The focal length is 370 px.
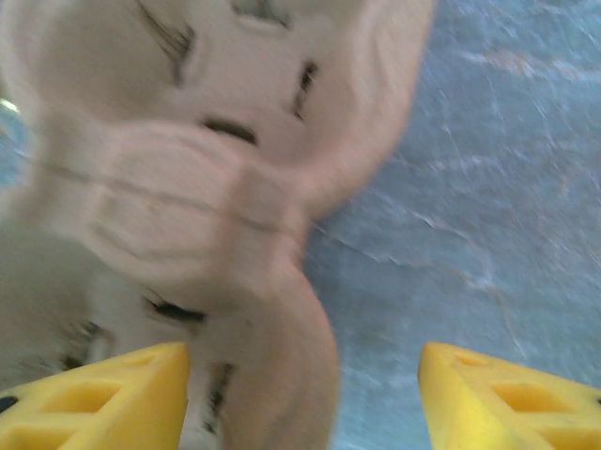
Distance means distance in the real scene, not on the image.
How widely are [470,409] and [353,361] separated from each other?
3.38 inches

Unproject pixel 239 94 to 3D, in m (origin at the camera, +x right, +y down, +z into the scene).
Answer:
(-0.023, -0.045, 0.130)

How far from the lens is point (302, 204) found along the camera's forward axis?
87 mm

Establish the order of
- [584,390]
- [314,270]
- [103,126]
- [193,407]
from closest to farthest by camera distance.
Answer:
[584,390] → [103,126] → [193,407] → [314,270]

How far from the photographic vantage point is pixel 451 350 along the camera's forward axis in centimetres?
8.4

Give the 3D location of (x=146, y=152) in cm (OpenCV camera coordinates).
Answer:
(-3.7, -1.6, 8.5)

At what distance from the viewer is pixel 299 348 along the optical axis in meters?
0.083

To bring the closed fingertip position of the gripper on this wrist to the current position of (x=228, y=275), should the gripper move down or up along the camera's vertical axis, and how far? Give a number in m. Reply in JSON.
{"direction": "up", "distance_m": 0.023}

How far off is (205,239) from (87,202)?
29mm

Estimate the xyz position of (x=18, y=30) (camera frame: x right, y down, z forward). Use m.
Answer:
(-0.069, -0.046, 0.088)

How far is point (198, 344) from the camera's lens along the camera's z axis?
4.70 inches

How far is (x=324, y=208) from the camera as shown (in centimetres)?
9.0

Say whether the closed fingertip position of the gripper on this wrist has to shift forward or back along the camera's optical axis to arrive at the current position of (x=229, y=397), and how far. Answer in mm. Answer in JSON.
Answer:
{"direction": "forward", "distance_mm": 22}

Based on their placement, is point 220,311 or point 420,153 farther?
point 420,153

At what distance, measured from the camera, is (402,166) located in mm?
160

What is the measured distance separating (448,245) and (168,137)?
0.120 meters

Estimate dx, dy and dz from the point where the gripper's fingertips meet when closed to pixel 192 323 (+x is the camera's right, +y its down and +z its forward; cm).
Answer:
(-3.7, -0.2, 2.7)

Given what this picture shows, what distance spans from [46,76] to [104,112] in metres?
0.015

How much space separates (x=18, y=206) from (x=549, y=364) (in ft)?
0.625

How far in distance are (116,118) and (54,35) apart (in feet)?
0.078

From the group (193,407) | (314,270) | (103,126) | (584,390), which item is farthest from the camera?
(314,270)

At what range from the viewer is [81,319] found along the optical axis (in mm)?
116

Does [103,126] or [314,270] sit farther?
[314,270]

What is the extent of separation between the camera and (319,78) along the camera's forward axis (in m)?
0.120

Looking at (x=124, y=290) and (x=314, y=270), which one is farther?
(x=314, y=270)

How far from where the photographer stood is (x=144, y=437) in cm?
6.9

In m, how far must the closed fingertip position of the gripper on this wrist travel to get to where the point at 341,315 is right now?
0.061
